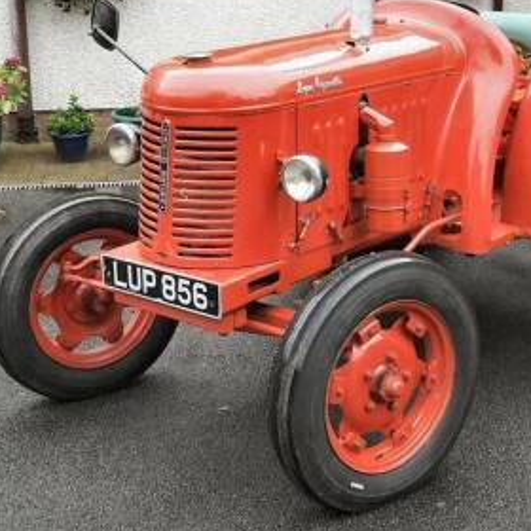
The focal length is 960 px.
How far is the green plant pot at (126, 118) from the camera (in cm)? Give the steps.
Edges: (110, 114), (141, 120)
True size ~ 23.1 cm
Size in the image = sqrt((141 - 110)**2 + (120 - 114)**2) = 32 px
Depth = focal length * true size / size in the image = 960 * 23.1 / 32 = 693.0 cm
